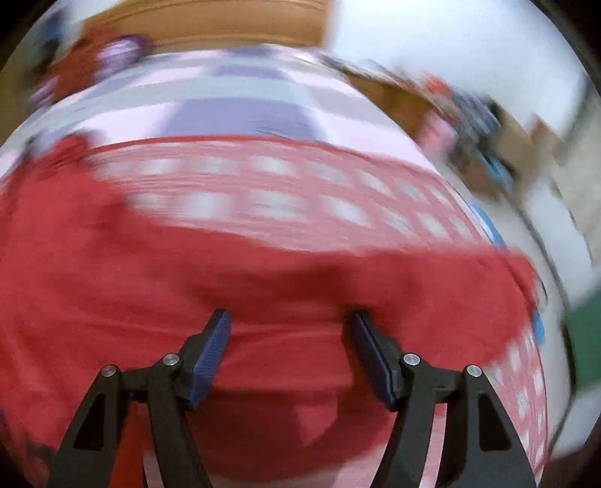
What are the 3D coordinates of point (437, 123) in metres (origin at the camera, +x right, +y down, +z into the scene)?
(1.156, -1.041, 1.362)

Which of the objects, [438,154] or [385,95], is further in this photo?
[438,154]

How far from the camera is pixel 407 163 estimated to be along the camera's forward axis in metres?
0.427

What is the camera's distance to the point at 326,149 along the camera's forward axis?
363mm

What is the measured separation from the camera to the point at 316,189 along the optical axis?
287mm

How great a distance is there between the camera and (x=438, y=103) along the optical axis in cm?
132.0

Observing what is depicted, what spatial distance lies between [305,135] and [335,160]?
0.088m

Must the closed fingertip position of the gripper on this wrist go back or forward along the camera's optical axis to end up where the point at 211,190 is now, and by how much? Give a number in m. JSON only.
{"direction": "forward", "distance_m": 0.119}

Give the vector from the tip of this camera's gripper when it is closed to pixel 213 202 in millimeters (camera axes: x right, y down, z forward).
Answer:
(-89, -93, 109)

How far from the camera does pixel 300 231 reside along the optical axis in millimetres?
238

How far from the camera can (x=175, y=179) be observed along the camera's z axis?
25.1 centimetres

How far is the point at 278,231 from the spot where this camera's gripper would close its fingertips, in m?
0.120

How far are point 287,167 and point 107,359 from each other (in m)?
0.297

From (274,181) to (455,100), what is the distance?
2223 mm

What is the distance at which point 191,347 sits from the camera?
7.9 cm

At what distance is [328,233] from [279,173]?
0.363 ft

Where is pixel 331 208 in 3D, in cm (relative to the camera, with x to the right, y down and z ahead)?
(4.5, -5.5, 27.2)

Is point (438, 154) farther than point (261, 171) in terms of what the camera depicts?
Yes

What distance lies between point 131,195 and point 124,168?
77 mm

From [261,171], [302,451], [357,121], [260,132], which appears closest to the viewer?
[302,451]

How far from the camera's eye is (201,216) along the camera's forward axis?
0.224 metres

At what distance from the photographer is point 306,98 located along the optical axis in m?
0.546

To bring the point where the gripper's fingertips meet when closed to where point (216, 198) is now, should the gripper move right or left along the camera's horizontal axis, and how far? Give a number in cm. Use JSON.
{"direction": "left", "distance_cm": 8.7}

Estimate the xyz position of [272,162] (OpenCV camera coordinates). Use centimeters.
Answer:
(-3.0, -12.7, 30.5)

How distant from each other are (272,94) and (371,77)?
3.640ft

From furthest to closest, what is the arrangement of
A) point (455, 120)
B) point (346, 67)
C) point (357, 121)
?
point (455, 120) > point (346, 67) > point (357, 121)
